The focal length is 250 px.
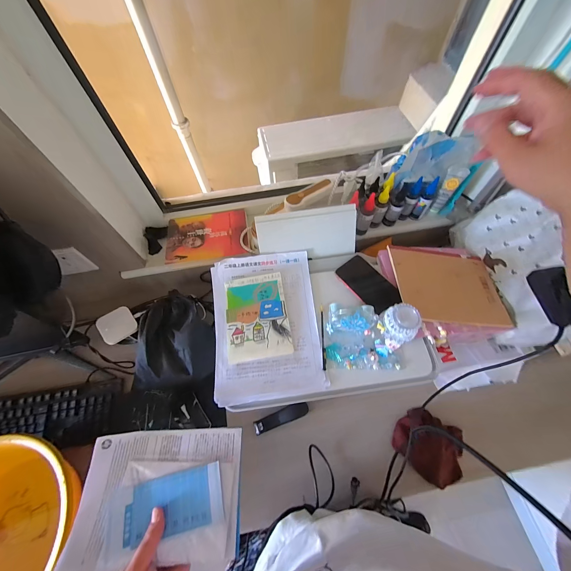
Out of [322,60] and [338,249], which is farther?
[322,60]

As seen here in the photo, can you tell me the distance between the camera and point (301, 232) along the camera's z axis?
0.574 metres

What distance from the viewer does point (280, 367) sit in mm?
484

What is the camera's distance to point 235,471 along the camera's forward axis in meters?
0.366

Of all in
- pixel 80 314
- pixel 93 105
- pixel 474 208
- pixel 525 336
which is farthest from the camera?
pixel 474 208

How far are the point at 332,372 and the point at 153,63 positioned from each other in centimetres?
123.0

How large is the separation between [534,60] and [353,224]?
1.407 ft

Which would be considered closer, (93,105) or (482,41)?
(93,105)

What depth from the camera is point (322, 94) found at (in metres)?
1.221

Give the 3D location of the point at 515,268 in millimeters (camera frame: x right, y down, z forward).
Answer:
(516, -37, 553)

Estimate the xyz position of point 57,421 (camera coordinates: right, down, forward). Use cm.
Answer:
(-52.4, 31.2, 56.7)

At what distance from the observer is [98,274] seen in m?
0.614

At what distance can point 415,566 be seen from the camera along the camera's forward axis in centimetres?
25.0

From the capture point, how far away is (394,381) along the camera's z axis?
470 mm

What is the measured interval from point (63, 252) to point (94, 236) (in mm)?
77

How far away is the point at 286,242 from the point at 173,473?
464 mm

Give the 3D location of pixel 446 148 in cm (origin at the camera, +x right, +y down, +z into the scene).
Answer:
(37.5, -31.9, 57.4)

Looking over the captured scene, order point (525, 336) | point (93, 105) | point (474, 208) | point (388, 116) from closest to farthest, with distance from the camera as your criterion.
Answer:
point (93, 105) < point (525, 336) < point (474, 208) < point (388, 116)

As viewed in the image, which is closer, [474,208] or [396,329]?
[396,329]

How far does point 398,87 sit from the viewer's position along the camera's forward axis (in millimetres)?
1153

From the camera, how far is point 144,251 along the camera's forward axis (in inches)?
25.95

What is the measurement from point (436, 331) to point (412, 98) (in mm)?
1243

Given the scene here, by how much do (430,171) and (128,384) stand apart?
931 millimetres
